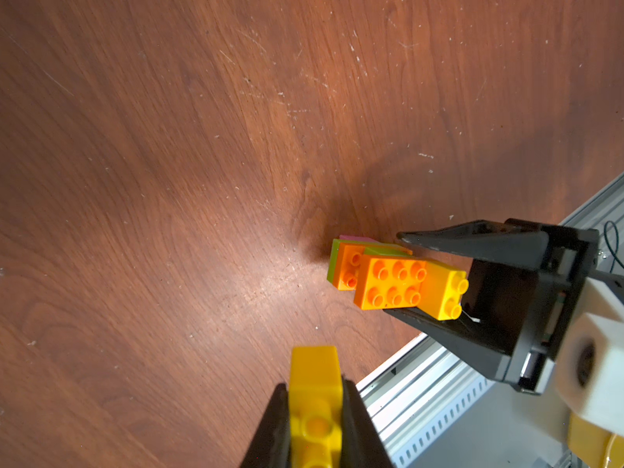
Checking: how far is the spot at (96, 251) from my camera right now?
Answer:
Along the camera's viewing axis, the spot at (96, 251) is 16.2 cm out.
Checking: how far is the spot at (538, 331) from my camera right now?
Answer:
Along the camera's viewing axis, the spot at (538, 331) is 15.1 cm out.
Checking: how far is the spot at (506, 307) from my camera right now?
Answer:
Along the camera's viewing axis, the spot at (506, 307) is 16.8 cm out.
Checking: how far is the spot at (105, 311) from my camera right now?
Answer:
Along the camera's viewing axis, the spot at (105, 311) is 17.0 cm out.
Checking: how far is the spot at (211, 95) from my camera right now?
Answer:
Along the camera's viewing axis, the spot at (211, 95) is 16.8 cm out.
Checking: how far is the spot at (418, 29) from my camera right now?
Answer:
Along the camera's viewing axis, the spot at (418, 29) is 21.3 cm out.
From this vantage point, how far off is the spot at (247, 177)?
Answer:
The camera's distance to the spot at (247, 177) comes out to 18.6 cm.
